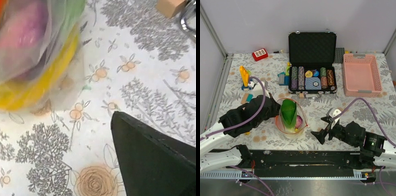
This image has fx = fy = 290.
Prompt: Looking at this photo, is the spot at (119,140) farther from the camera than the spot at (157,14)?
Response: no

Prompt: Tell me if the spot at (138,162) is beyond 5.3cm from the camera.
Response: yes

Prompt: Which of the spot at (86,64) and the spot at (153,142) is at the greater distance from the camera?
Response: the spot at (86,64)

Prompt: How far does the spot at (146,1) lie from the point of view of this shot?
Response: 40.6cm

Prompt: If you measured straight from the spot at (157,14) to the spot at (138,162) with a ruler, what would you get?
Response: 31.5cm

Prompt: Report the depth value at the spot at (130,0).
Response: 40.5cm

